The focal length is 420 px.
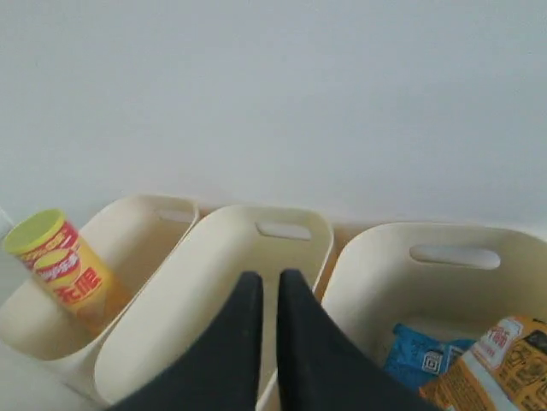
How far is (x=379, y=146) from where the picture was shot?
356 millimetres

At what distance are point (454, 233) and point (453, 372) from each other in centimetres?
11.9

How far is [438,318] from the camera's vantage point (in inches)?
16.94

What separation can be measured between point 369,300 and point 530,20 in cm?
27.8

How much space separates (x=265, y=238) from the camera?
52.5 centimetres

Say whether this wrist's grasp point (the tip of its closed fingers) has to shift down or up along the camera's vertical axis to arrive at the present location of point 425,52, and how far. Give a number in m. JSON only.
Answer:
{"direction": "up", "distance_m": 0.120}

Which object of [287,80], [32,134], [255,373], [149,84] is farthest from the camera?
[32,134]

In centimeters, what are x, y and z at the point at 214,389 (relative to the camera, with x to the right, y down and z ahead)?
(-0.9, 3.0, 6.4)

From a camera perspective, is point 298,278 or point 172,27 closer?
point 298,278

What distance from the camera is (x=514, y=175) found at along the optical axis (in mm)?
316

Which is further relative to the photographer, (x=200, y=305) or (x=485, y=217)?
(x=200, y=305)

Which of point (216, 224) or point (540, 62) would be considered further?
point (216, 224)

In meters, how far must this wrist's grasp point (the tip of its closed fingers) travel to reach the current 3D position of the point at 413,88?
0.230

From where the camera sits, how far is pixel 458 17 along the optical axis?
0.253 m

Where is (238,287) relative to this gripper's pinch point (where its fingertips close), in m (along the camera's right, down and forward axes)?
(-0.008, -0.007, -0.016)

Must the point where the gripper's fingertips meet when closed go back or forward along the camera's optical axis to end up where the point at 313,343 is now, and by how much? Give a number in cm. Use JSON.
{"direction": "back", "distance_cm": 4.1}

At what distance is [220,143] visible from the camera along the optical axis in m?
0.455

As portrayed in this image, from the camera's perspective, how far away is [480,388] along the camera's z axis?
0.280 metres

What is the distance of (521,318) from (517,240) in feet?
0.259

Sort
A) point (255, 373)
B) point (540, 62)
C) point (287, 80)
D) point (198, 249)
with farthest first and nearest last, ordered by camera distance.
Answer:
point (198, 249) > point (287, 80) > point (540, 62) > point (255, 373)

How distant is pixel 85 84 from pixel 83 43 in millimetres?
62

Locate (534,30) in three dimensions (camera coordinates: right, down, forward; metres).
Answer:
(0.148, -0.088, 0.239)

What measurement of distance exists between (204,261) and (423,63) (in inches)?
13.03

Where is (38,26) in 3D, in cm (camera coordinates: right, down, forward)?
(-25.7, -17.7, 46.6)

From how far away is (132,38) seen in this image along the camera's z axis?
1.343ft

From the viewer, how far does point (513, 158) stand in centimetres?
30.6

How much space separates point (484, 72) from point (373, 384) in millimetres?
256
